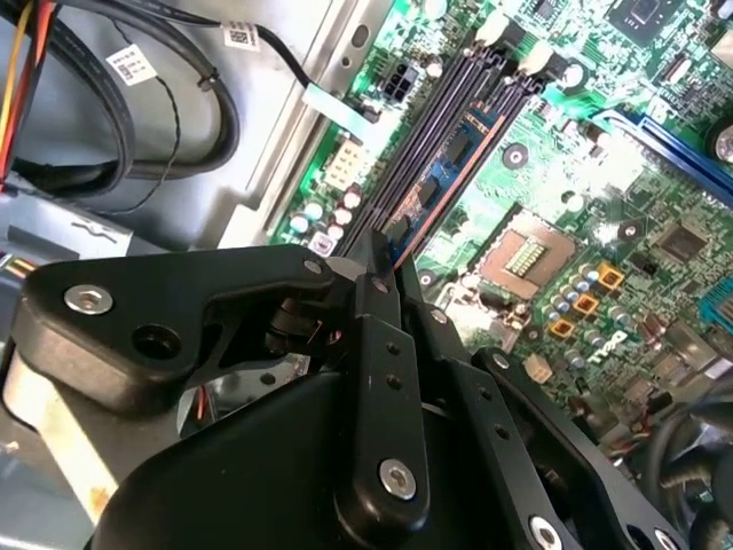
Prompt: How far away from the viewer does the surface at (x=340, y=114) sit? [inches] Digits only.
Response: 7.0

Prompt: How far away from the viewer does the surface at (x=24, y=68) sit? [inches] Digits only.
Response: 5.7

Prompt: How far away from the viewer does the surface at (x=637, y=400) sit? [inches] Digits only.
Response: 10.8

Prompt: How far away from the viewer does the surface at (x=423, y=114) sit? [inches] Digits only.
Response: 7.5

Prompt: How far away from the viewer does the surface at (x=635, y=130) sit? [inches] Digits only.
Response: 7.3

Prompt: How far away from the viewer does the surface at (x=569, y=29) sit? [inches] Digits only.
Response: 7.1

